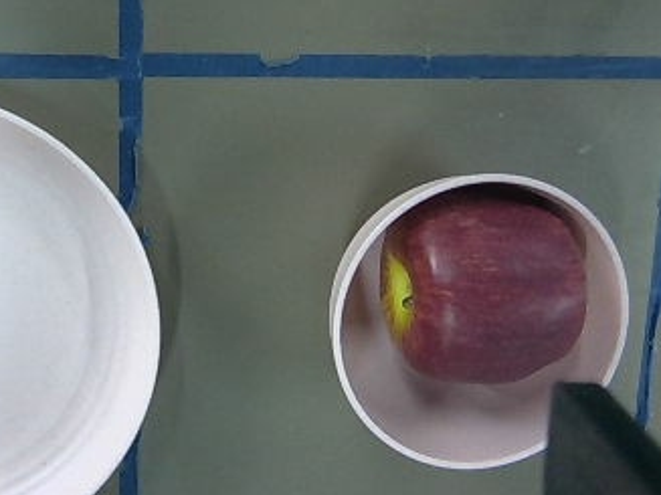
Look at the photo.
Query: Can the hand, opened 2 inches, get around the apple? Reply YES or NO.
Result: NO
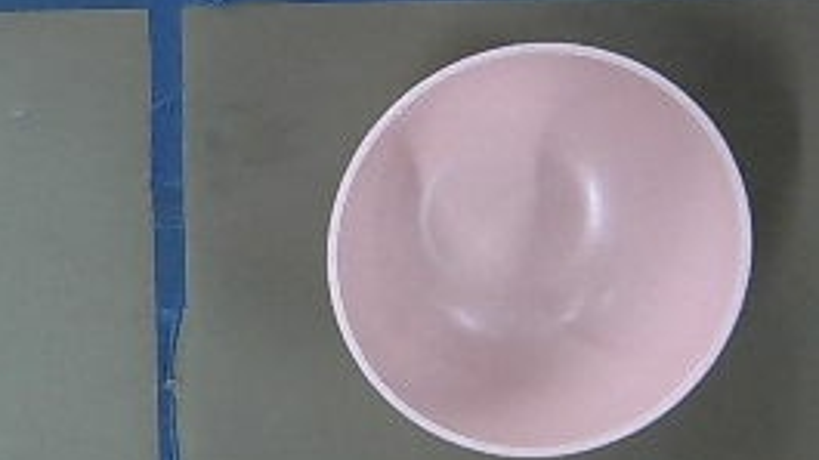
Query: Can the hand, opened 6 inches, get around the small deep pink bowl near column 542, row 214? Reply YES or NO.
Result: YES
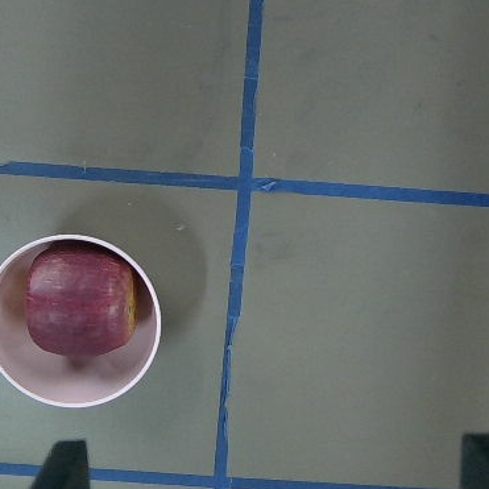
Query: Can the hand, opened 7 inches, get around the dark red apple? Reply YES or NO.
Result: YES
